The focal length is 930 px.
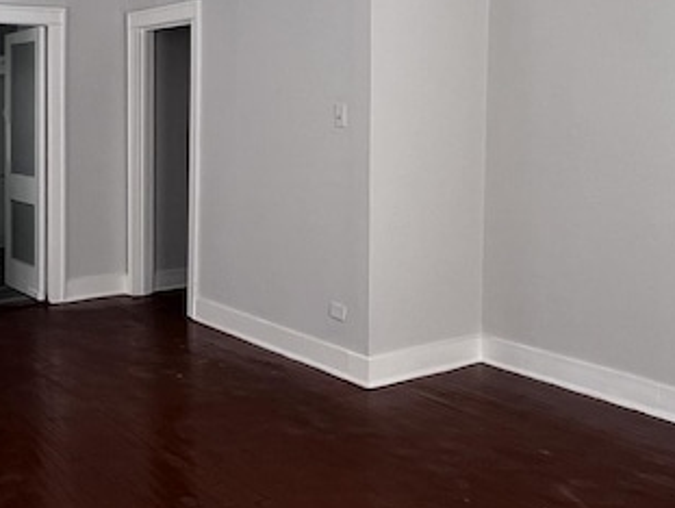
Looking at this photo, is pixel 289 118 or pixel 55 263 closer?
pixel 289 118

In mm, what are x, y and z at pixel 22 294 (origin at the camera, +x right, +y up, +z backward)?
(-2324, -288, -6884)

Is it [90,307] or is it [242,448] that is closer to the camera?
[242,448]

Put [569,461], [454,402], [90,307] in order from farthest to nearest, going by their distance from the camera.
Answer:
[90,307], [454,402], [569,461]

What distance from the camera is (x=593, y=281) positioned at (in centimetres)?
457

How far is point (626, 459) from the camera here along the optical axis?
3847mm

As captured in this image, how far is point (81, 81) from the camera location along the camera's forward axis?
6453 mm

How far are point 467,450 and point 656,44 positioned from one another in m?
1.98

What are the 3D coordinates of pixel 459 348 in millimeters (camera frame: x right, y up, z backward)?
(652, -498, -5091)

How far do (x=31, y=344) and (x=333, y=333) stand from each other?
189cm

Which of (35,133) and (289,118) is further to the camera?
(35,133)

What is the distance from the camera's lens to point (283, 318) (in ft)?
17.4

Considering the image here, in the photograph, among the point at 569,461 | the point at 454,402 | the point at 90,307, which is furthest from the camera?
the point at 90,307

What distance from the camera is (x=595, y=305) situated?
15.0 ft

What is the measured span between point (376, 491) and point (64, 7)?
4.26m

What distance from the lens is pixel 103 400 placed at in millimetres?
4538

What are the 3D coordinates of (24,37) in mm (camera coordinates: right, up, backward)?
(-2249, 1551, -6512)

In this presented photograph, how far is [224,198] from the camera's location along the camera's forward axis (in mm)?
5681

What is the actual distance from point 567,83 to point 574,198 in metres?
0.57

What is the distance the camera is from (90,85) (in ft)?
21.3

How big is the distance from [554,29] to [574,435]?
1958 millimetres

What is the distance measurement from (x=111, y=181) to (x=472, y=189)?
9.60ft

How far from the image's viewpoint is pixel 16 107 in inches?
273
